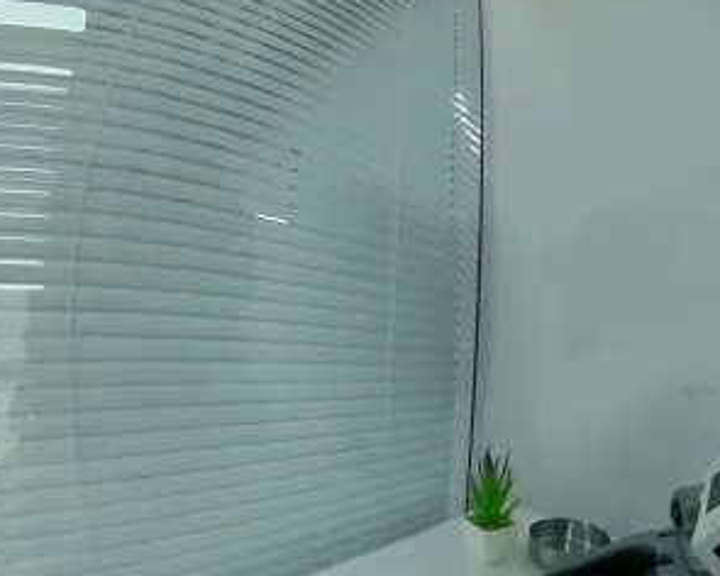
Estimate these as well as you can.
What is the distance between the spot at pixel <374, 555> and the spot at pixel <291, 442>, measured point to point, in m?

0.173 m.

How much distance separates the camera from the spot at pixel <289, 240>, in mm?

458 mm.

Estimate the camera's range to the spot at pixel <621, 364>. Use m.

0.443 m.

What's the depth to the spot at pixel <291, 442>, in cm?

41.9 cm.

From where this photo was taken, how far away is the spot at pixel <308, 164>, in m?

0.486 m.

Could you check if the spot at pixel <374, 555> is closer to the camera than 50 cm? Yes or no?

Yes.

